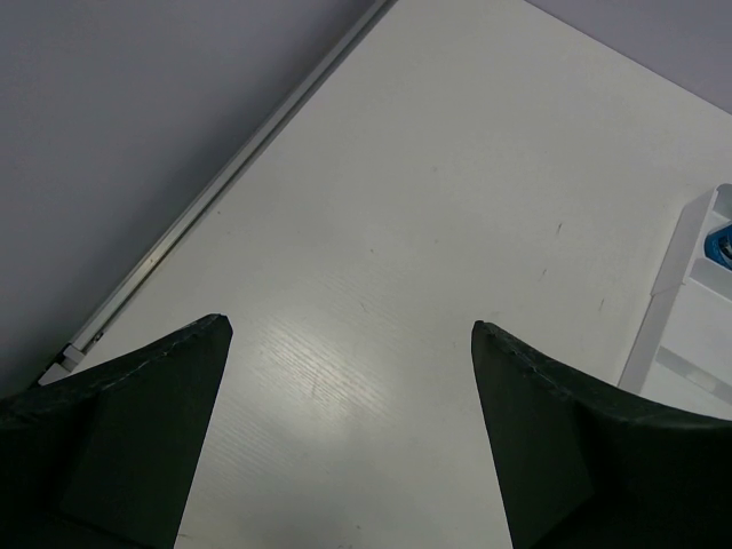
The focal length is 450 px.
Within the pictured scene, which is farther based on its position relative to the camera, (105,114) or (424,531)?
(424,531)

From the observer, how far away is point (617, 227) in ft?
1.528

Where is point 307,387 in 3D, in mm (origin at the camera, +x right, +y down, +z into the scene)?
(-51, 93, 387)

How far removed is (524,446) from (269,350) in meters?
0.319

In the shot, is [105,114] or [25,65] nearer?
[25,65]

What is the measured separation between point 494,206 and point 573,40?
0.860 ft

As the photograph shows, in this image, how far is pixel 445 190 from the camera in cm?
46.0

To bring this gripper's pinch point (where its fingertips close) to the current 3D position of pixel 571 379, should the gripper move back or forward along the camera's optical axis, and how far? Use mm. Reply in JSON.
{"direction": "back", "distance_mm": 57}

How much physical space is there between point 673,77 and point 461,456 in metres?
0.516

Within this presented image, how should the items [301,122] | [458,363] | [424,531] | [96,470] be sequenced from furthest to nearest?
1. [301,122]
2. [458,363]
3. [424,531]
4. [96,470]

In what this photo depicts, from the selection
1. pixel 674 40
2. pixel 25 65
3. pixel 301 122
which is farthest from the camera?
pixel 674 40

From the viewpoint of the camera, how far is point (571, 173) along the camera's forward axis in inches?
18.96

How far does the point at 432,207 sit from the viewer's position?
1.486 feet

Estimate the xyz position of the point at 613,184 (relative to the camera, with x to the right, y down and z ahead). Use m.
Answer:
(0.268, -0.102, 0.482)

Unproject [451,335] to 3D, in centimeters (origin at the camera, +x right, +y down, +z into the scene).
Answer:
(7.8, 5.2, 41.3)

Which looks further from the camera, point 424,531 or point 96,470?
point 424,531

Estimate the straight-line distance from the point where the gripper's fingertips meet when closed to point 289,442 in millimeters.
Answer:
259

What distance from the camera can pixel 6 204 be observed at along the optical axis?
30.0 centimetres

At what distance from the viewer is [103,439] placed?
0.268ft

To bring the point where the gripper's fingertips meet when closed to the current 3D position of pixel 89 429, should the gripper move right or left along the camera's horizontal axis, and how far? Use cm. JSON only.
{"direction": "left", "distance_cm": 4.2}

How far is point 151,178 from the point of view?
0.394m

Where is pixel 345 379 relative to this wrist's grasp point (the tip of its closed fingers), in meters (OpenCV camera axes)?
(-0.011, 0.071, 0.243)

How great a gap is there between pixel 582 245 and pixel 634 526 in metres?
0.438

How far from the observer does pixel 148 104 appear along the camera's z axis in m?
0.355

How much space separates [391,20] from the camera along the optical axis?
0.527m

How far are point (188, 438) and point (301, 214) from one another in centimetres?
33.6

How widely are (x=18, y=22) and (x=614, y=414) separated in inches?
13.25
